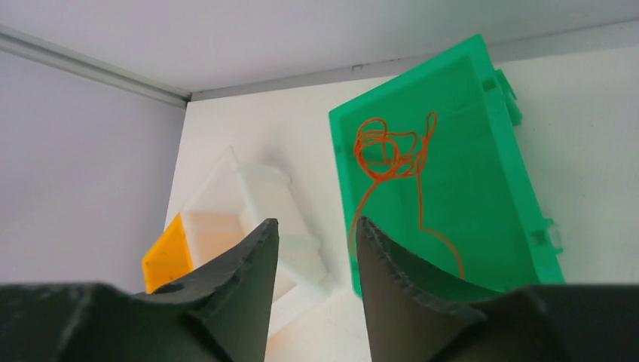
Along the approach direction, how far is the green tray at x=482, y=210 past the fingertips, in cm?
6 cm
Which way is the green tray from the fingertips, left or right, and how far, in cm?
Right 13 cm
